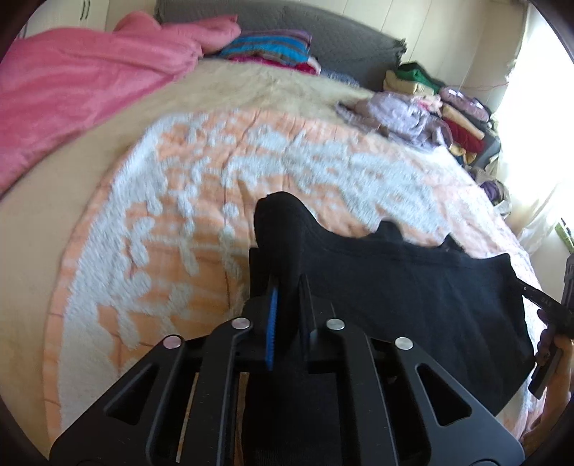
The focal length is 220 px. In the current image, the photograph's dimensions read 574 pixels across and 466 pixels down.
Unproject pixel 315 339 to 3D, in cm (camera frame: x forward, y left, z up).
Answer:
(7.0, -1.0, -3.9)

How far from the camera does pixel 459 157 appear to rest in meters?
1.307

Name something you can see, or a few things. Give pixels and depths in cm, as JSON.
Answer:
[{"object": "bed", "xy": [108, 200], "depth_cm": 17.3}]

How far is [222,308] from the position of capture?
0.468ft

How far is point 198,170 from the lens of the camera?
0.779 feet

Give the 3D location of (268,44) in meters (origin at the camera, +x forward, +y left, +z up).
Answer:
(1.056, 0.117, 1.191)

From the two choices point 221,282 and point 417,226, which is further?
point 417,226

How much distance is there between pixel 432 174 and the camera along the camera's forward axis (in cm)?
46.0

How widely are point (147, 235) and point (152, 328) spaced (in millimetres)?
81

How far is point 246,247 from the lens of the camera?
0.181m

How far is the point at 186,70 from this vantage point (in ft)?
2.047

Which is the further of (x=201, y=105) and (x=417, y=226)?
(x=201, y=105)

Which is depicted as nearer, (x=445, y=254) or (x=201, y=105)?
(x=445, y=254)

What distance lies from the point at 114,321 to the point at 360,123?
659 mm

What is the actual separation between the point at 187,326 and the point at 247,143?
26.2 centimetres

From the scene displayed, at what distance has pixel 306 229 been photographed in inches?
7.48

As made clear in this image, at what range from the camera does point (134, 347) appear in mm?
104

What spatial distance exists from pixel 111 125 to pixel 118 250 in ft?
1.123
